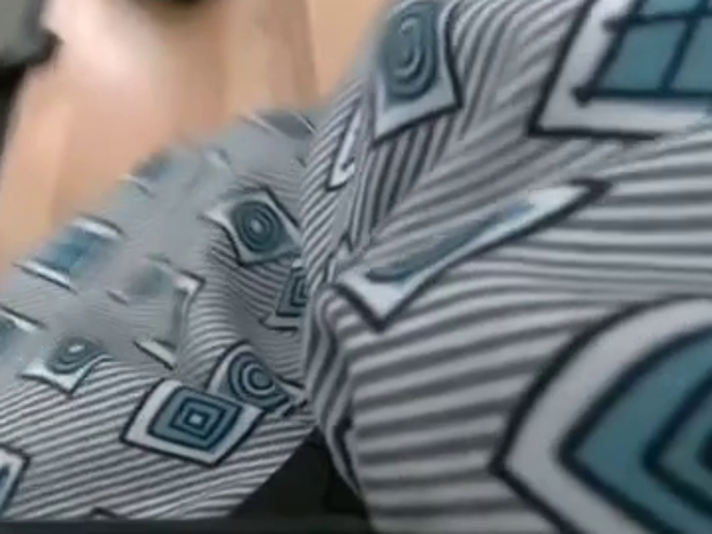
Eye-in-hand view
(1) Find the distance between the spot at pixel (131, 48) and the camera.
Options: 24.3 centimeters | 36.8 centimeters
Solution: 36.8 centimeters
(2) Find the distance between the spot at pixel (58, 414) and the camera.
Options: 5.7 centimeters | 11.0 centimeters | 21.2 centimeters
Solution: 11.0 centimeters
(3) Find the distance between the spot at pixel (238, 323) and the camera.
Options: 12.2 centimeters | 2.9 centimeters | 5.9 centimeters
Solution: 12.2 centimeters
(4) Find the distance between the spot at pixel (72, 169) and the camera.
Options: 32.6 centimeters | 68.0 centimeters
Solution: 32.6 centimeters
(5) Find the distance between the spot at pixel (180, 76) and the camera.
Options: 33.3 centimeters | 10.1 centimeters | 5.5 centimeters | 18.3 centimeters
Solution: 33.3 centimeters
